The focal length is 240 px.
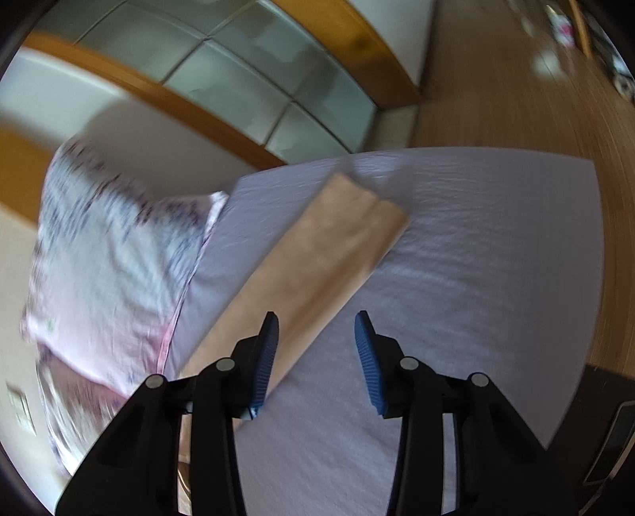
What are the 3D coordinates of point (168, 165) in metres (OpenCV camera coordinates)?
(-0.345, -0.220, 0.462)

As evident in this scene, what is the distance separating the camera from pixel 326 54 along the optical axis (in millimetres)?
931

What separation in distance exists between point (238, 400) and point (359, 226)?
0.172 m

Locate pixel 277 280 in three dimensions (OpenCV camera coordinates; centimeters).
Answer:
(-4.3, 2.2, 26.4)

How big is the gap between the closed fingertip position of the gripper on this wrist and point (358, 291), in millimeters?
65

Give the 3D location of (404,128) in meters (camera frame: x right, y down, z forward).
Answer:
(0.456, -0.685, 1.083)

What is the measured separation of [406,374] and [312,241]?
0.187 meters

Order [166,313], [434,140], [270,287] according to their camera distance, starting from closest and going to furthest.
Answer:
[270,287] < [166,313] < [434,140]

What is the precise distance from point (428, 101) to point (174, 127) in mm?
1229

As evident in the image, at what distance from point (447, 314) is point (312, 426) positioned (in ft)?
0.446

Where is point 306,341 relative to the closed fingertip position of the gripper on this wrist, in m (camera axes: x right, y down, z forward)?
(-0.010, 0.034, 0.076)

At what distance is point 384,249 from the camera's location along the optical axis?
0.179 metres

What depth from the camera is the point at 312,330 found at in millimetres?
204

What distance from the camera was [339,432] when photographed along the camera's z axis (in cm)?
14.8

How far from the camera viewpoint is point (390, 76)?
963 mm

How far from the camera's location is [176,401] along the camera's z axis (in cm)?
6.2

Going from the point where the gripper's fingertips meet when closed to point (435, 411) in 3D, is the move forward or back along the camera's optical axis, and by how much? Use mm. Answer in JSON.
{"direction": "back", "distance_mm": 76}

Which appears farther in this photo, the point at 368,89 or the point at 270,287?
the point at 368,89

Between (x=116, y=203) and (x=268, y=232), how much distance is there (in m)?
0.268

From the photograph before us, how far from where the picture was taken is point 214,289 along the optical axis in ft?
1.172

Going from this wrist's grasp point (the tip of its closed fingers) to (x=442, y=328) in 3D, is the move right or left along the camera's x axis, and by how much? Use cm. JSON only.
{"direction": "right", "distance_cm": 7.5}

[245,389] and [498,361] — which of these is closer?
[245,389]

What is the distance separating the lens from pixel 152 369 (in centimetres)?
35.4

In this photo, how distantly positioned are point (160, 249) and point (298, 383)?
0.287 meters

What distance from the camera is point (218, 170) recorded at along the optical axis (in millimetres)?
545

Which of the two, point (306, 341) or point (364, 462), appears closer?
point (364, 462)

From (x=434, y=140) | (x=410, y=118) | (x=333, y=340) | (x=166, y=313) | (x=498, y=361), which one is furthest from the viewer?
(x=410, y=118)
